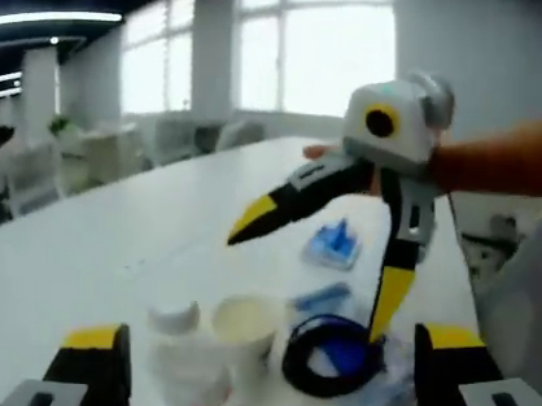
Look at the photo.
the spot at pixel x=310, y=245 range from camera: 0.53 m
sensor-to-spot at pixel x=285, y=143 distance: 1.90 m
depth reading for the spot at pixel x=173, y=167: 1.18 m
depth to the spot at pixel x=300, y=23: 2.33 m
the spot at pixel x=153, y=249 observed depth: 0.53 m
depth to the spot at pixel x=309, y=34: 2.33 m
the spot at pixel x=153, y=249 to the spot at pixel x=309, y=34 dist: 2.59 m
